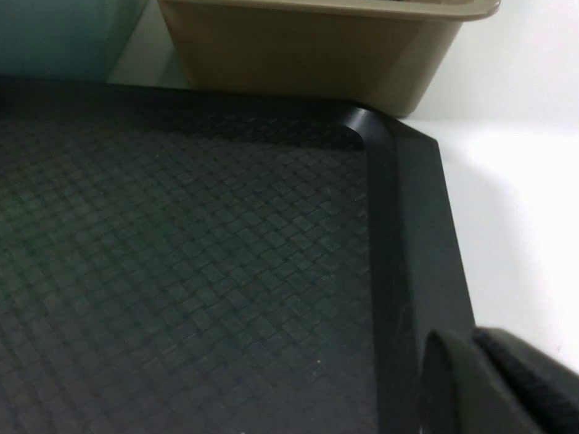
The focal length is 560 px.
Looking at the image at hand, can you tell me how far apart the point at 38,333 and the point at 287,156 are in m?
0.186

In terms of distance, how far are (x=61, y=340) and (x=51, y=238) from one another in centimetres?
7.1

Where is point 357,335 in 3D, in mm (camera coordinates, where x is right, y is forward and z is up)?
(32, 266, -56)

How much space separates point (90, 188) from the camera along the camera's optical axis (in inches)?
13.20

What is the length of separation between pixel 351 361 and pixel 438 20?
0.204 meters

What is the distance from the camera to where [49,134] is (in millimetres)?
373

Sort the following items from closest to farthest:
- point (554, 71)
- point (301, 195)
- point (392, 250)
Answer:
1. point (392, 250)
2. point (301, 195)
3. point (554, 71)

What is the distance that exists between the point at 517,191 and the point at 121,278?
0.246 m

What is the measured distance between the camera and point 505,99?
43.9 cm

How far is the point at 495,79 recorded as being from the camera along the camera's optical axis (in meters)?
0.461

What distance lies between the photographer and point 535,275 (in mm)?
309

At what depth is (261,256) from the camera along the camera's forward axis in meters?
0.301

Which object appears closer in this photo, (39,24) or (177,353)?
(177,353)

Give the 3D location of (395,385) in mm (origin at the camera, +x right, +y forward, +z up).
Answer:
(44, 236, -71)

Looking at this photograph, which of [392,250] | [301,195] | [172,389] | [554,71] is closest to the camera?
[172,389]

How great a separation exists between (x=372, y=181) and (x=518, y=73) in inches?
8.01

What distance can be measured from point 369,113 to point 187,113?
0.128m

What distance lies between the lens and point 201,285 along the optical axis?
28.5cm

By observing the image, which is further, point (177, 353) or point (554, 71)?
point (554, 71)

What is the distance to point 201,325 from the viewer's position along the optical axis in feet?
0.872

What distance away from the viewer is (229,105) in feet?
1.312

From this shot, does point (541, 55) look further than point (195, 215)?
Yes

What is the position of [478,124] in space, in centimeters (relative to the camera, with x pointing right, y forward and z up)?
(13.6, 41.3, 6.7)
